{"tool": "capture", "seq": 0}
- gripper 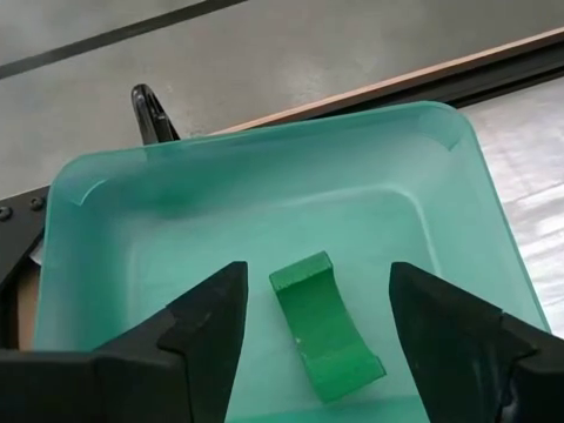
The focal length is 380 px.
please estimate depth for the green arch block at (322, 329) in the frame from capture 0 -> 7.1 in
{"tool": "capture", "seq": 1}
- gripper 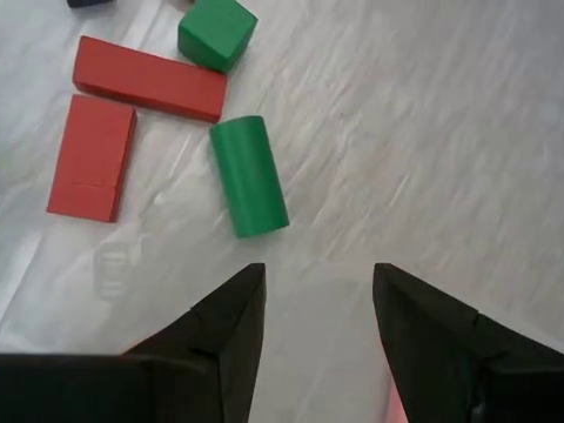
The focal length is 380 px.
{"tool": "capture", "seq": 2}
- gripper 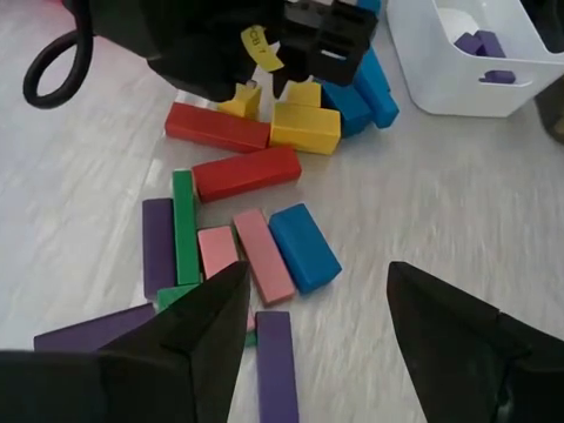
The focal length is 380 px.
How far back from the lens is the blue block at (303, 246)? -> 11.2 in
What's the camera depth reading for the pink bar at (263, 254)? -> 11.4 in
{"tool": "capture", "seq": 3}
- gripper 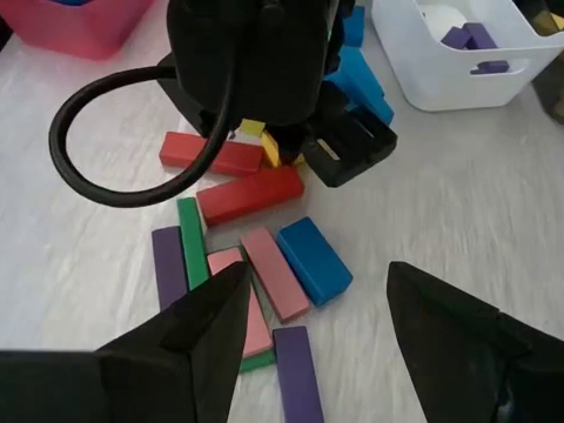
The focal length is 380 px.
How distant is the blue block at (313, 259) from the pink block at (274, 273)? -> 1.2 in
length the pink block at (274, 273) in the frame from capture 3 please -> 2.9 in
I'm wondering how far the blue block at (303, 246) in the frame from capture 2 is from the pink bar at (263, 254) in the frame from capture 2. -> 1.2 in
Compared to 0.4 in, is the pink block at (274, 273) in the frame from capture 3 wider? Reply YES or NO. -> YES
